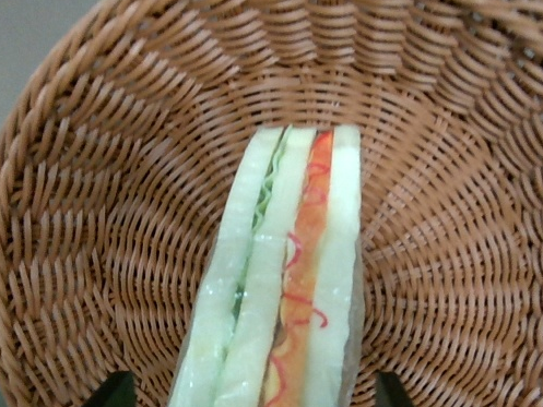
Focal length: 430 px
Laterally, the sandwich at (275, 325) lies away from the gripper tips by 0.008 m to the right.
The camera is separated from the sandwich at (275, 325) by 0.132 m.
